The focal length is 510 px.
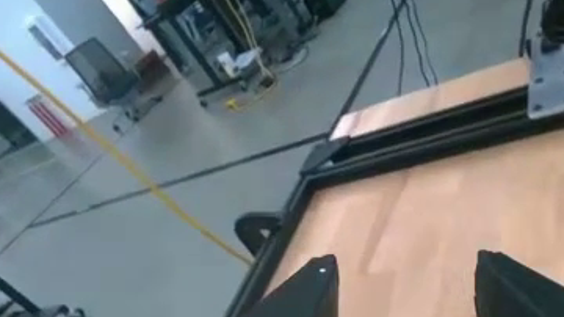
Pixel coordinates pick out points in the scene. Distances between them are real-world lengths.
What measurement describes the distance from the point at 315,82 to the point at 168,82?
9.529ft

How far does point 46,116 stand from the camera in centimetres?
627.2

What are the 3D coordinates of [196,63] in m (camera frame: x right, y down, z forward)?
(-0.818, -0.930, 5.215)

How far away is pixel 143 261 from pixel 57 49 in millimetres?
3957

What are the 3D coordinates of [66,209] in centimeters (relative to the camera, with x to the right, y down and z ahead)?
(-182.2, 44.3, 463.4)

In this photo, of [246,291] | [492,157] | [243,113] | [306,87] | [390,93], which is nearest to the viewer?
[492,157]

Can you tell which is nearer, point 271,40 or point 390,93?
point 390,93

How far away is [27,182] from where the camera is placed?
18.971 ft

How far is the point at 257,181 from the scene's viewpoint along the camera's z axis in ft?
9.769

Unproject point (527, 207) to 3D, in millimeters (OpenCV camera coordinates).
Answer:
(212, 42, 413)

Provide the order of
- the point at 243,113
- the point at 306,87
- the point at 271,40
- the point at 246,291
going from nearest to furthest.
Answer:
1. the point at 246,291
2. the point at 306,87
3. the point at 243,113
4. the point at 271,40

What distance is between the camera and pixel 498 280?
0.277 ft

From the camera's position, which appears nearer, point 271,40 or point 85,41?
point 271,40

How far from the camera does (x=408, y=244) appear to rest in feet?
1.538

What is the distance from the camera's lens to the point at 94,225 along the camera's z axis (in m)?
3.939

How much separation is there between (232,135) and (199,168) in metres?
0.360

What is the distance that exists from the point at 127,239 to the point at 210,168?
27.21 inches

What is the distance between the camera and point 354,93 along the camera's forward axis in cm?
309.1

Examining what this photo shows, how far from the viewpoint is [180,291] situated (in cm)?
246.3

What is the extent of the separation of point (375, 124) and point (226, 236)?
205.8 cm

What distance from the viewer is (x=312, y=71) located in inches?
156.19

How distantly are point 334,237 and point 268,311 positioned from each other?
477mm

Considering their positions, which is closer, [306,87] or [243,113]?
[306,87]
